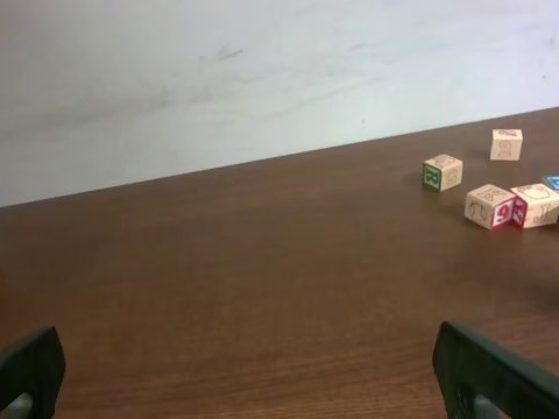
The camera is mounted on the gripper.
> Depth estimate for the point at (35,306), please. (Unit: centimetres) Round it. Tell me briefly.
Depth: 39 centimetres.
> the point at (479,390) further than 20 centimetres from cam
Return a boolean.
False
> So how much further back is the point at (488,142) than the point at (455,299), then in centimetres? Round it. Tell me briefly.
Around 22 centimetres, I think.
